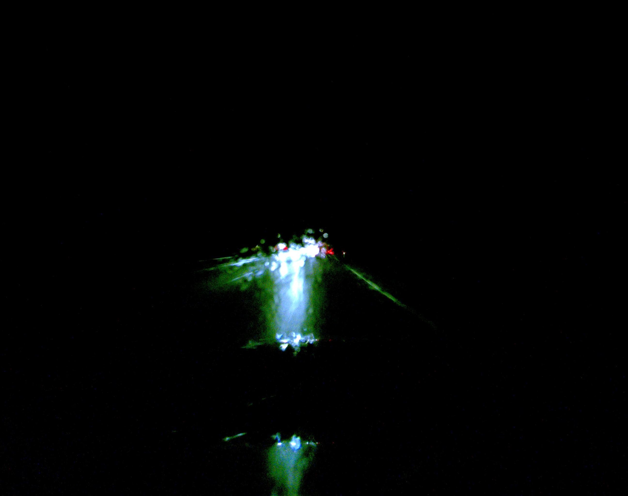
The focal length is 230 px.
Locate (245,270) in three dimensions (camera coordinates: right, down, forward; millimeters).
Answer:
(-5488, 1776, 17713)

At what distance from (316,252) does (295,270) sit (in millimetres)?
14977

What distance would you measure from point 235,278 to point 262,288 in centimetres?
378

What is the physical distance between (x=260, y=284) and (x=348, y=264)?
9.20m

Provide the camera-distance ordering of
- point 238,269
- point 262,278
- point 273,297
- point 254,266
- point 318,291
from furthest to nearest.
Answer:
point 254,266, point 238,269, point 262,278, point 318,291, point 273,297

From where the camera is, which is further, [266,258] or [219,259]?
[266,258]

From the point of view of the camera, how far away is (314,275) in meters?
11.8

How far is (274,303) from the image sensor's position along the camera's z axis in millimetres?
6273

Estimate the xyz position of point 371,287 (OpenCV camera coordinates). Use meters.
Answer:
(1.97, 1.47, 8.65)

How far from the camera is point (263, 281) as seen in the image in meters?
10.1

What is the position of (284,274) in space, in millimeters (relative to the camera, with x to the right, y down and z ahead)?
(-1842, 1473, 12654)

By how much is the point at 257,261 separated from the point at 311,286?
17134 mm

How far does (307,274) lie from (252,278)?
111 inches

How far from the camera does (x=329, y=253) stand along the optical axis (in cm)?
2879

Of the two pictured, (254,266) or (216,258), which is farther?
(254,266)

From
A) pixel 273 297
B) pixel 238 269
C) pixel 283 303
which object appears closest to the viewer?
pixel 283 303

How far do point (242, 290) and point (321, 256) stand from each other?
20.9m

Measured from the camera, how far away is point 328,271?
14.1m

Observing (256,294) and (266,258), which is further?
(266,258)

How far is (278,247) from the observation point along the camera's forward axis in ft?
154

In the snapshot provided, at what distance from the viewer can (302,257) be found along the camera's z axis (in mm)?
28628

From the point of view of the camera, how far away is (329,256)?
28.8 m

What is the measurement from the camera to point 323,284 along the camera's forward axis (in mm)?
9059
